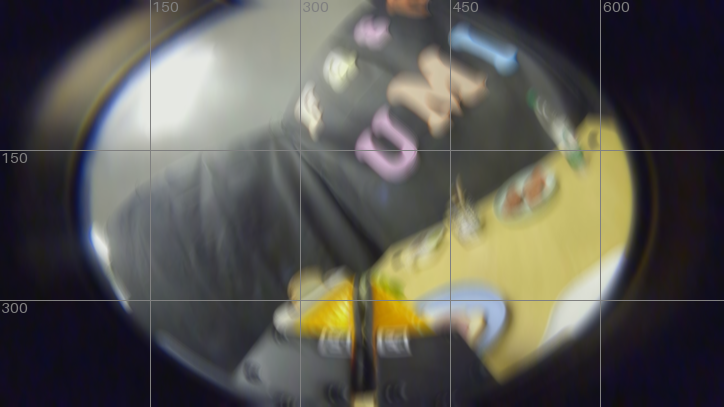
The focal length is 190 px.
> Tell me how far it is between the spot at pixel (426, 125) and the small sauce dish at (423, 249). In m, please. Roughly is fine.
0.57 metres
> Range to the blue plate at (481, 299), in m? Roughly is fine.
0.21 metres
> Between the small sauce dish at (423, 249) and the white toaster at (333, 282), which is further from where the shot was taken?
The small sauce dish
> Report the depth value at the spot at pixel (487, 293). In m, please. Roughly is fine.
0.21 metres
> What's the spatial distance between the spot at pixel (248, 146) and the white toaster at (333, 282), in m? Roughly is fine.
1.26 metres
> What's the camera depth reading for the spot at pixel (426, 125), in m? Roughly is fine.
0.68 metres
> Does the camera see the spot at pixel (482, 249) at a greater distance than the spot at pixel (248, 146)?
No
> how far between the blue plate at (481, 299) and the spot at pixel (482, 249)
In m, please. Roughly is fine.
0.19 metres
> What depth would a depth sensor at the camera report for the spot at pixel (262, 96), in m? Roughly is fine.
1.06 metres
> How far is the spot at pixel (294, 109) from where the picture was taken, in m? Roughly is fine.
1.10 metres
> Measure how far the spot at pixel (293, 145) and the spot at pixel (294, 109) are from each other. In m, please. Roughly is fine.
0.32 metres
